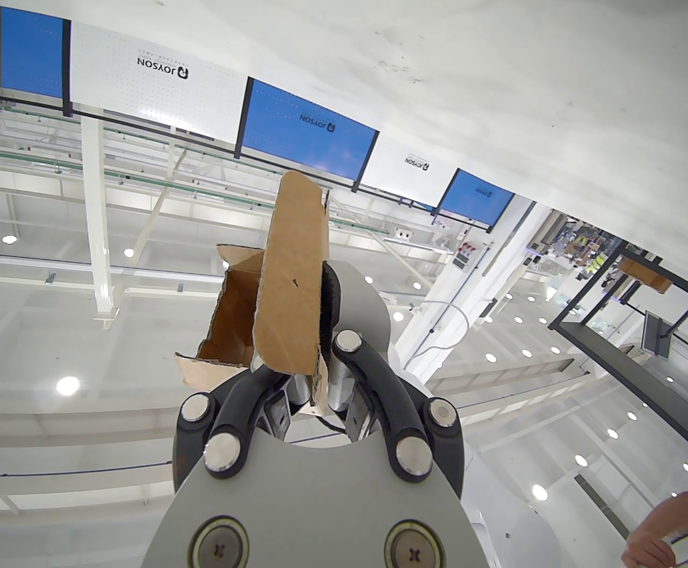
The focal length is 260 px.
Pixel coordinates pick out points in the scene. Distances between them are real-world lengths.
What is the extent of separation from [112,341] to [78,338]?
1.275 ft

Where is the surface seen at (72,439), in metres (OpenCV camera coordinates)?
(-2.799, 1.842, 2.624)

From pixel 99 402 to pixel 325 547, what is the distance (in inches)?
162.12

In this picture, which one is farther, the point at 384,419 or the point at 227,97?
the point at 227,97

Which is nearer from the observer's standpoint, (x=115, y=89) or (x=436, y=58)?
(x=436, y=58)

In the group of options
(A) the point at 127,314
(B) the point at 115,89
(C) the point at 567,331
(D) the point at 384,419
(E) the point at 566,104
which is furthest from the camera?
(A) the point at 127,314

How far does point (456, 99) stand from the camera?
0.141 m

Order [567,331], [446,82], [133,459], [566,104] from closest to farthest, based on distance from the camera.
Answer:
1. [566,104]
2. [446,82]
3. [567,331]
4. [133,459]

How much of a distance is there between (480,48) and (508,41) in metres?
0.014

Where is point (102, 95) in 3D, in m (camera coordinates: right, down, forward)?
(-1.687, -1.307, 1.837)

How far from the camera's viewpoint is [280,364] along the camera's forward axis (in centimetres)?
8.1

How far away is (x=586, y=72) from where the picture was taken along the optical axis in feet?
0.216

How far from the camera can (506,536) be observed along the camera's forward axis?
29.5 cm

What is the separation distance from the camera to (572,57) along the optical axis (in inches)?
2.48

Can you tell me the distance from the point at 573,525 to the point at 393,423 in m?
5.172

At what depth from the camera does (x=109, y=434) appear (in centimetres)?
277.1

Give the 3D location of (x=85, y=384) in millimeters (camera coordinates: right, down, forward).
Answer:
(-2847, 1327, 2902)

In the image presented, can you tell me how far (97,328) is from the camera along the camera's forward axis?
326.4cm

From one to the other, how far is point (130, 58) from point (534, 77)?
2.628 meters

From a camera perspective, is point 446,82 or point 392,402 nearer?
point 392,402

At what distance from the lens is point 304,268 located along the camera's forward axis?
91mm

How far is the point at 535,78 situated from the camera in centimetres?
8.5

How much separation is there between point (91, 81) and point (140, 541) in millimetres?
4060
